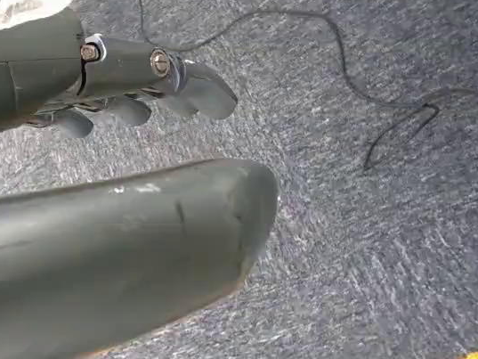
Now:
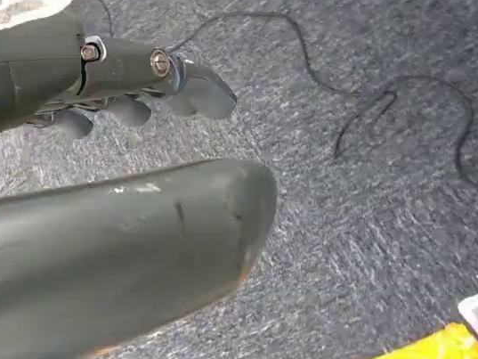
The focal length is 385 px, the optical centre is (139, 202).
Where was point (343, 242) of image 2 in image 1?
[365, 258]
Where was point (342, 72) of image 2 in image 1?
[380, 80]
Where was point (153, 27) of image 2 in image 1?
[184, 18]
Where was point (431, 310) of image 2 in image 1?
[453, 337]
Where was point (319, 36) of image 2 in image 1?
[358, 40]
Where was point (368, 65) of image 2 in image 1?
[409, 74]
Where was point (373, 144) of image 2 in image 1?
[406, 159]
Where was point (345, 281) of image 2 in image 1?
[364, 297]
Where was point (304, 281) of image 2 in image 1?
[320, 294]
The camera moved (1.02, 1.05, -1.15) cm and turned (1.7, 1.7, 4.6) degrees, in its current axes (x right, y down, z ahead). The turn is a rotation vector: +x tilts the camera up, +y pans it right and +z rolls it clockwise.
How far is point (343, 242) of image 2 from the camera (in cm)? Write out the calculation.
In image 1: (365, 258)
Lens distortion: small
Without the rotation = (365, 258) rotated by (-1.7, -1.7, -4.6) degrees = (355, 251)
Shift in x = 355 − 343 = 12 px
Pixels from centre = 355 − 139 = 216 px
Depth = (focal length × move right − pixels from centre × move ahead) / shift = (385 × 1.02 − 216 × (-1.15)) / 12 = (392.7 − (-248.4)) / 12 = 641.1 / 12 = 53.4 cm
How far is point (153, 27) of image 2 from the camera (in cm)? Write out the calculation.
In image 1: (184, 18)
Lens distortion: small
Without the rotation = (184, 18) rotated by (-1.7, -1.7, -4.6) degrees = (158, 30)
Shift in x = 158 − 153 = 5 px, too small to triangulate
Depth ≈ 77.9 cm
